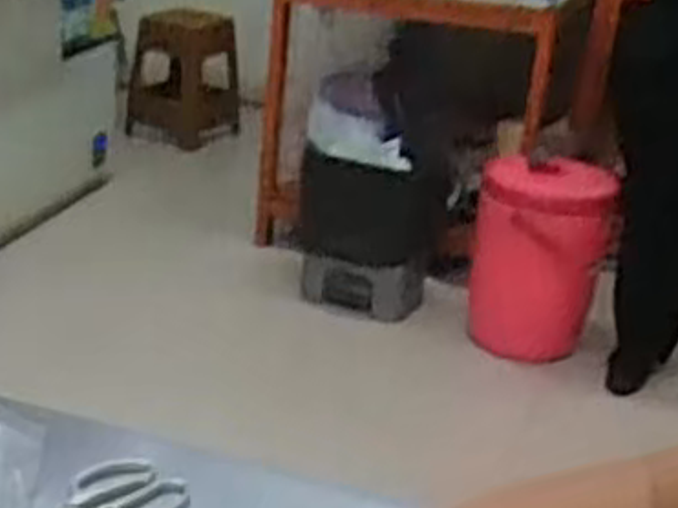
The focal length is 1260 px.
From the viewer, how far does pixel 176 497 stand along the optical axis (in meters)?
1.055

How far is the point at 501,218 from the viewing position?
2844 mm

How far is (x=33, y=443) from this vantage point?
1.053 m

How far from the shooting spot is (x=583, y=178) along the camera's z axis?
2745 mm

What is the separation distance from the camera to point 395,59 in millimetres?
2931
